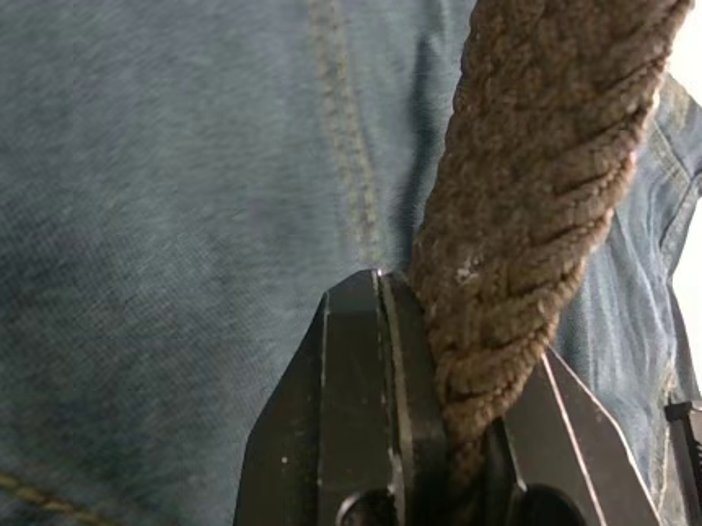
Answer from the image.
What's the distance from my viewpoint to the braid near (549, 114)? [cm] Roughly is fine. 6 centimeters
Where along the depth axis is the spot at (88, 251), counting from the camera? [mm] 95 millimeters
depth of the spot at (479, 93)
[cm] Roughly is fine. 7 centimeters
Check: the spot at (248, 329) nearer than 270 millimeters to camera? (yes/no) yes
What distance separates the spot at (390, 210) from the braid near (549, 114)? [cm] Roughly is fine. 9 centimeters
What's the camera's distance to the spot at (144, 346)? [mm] 99 millimeters
